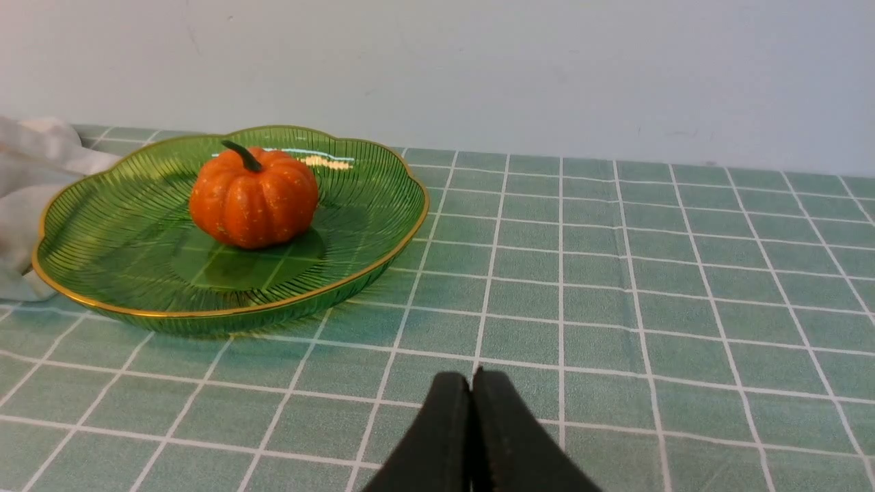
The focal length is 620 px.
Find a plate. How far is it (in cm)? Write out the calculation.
Position in the image: (225, 316)
Endpoints: (33, 257), (428, 209)
Apparent span = √((428 - 33)² + (257 - 209)²) = 398 px
True span ≈ 23.6 cm
Distance from the camera = focal length · true span / apparent span = 620 · 23.6 / 398 = 36.8 cm
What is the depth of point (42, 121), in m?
0.564
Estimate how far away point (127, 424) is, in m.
0.309
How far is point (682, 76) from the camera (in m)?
0.499
